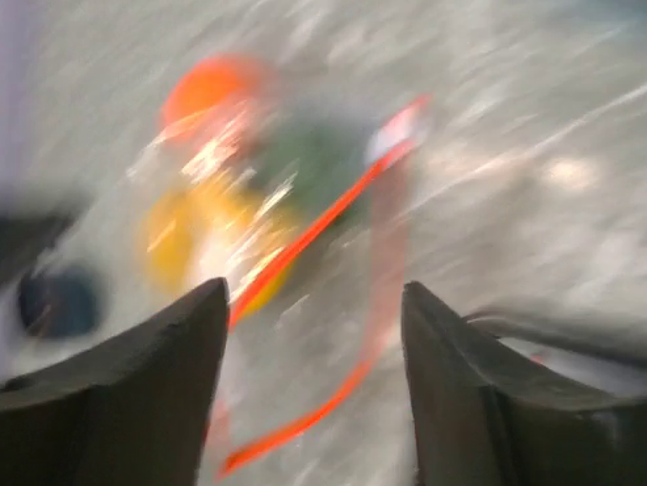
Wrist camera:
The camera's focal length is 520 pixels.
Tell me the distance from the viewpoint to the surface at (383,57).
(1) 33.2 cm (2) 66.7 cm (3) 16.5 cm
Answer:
1
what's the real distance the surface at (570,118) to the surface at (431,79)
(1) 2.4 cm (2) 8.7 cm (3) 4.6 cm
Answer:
2
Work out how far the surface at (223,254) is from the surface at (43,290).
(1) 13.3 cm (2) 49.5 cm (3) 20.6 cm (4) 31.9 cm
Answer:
4
